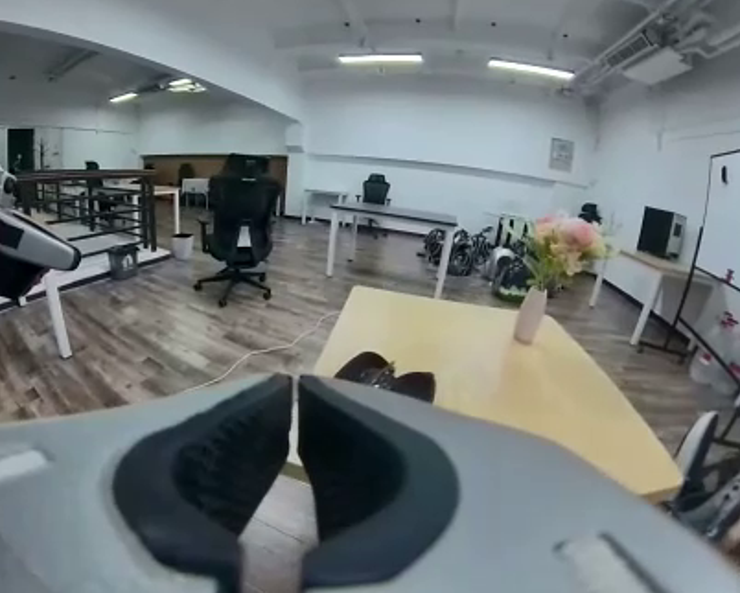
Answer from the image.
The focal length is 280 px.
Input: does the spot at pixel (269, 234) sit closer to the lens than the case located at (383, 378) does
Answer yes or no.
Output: No.
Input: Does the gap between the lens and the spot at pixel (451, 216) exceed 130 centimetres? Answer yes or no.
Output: Yes.
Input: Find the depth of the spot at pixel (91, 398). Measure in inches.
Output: It's roughly 35.6 inches from the lens.
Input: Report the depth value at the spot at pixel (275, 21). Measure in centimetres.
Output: Depth: 282.0 centimetres.
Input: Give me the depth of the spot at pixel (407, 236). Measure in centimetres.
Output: 555.1 centimetres.
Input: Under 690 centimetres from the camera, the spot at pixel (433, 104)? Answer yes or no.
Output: Yes.
